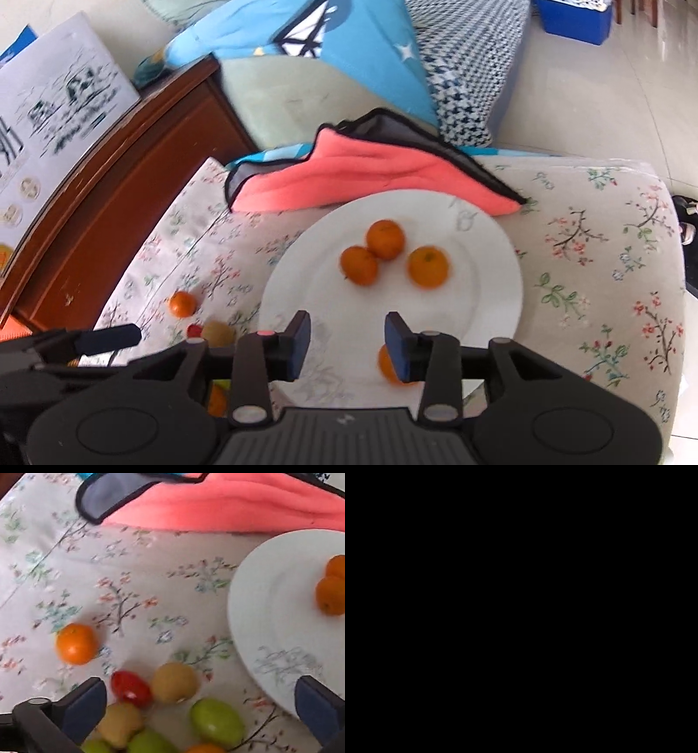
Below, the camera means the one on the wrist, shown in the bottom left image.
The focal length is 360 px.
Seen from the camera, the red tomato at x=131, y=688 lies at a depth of 22.2 cm.
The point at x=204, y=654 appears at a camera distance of 25.2 cm.
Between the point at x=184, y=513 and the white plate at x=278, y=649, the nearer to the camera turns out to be the white plate at x=278, y=649.
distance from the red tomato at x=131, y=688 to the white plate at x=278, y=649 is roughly 10.6 cm
